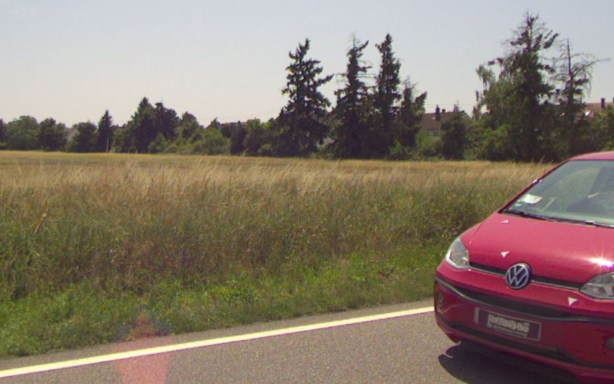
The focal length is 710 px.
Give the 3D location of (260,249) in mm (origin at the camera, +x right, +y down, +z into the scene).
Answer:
(-549, 611, 8010)

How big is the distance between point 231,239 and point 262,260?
1.44ft

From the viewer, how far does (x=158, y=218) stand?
322 inches

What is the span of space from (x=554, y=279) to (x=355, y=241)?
3.44 m

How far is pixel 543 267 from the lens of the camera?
5.49 meters

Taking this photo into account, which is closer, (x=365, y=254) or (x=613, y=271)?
(x=613, y=271)

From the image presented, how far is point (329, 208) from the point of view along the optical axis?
29.7 feet

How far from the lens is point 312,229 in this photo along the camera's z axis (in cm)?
881

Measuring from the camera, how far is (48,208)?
26.5 feet

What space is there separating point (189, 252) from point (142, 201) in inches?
62.8

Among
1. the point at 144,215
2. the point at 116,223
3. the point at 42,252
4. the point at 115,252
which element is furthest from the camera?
the point at 144,215

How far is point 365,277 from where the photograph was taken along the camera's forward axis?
7351mm

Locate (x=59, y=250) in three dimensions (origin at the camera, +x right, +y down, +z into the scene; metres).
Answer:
(-2.37, 0.55, 6.54)

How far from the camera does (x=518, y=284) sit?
563cm

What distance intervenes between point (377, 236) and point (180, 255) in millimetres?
2673

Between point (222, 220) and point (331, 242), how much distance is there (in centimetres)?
155

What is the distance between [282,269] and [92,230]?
2.03m

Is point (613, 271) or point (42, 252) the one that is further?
point (42, 252)

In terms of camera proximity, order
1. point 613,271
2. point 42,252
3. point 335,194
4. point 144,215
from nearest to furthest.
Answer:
point 613,271, point 42,252, point 144,215, point 335,194

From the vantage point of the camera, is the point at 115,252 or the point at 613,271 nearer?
the point at 613,271

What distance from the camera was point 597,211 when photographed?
5785mm

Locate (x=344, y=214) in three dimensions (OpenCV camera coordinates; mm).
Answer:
(432, 268, 9259)

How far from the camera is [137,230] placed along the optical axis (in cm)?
742
